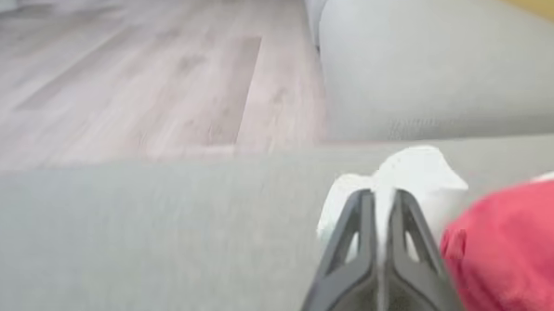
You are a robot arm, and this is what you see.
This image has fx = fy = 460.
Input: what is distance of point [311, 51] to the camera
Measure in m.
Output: 2.10m
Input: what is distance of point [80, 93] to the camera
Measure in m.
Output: 1.73m
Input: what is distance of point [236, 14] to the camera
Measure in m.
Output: 2.86m
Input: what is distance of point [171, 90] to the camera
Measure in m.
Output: 1.71m
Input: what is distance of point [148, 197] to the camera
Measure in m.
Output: 0.38m
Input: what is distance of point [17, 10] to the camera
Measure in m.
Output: 3.10m
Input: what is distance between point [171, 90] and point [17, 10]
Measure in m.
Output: 1.93m
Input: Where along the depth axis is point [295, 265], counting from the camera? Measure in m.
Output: 0.28m
